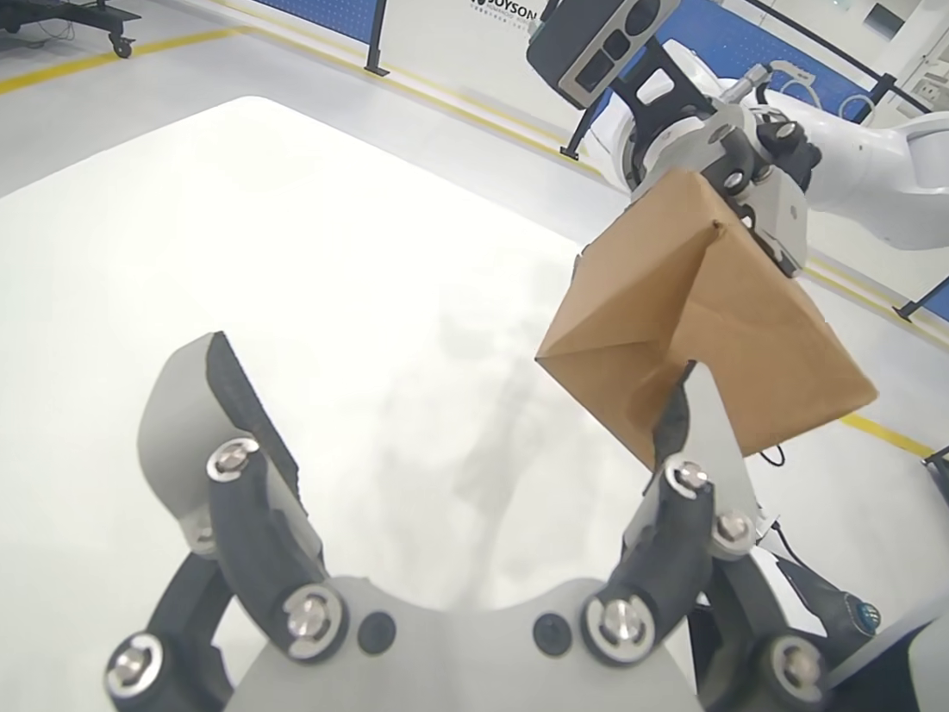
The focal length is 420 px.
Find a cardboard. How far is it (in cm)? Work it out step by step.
Pixel: (676, 284)
Edges: (610, 431), (783, 275)
Size in the image = √((783 - 610)² + (431 - 275)²) = 233 px
Physical size ≈ 8.1 cm
Distance = focal length · physical size / size in the image = 420 · 8.1 / 233 = 14.6 cm
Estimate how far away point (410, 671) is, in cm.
5.3
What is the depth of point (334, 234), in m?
0.415
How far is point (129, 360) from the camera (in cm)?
25.4
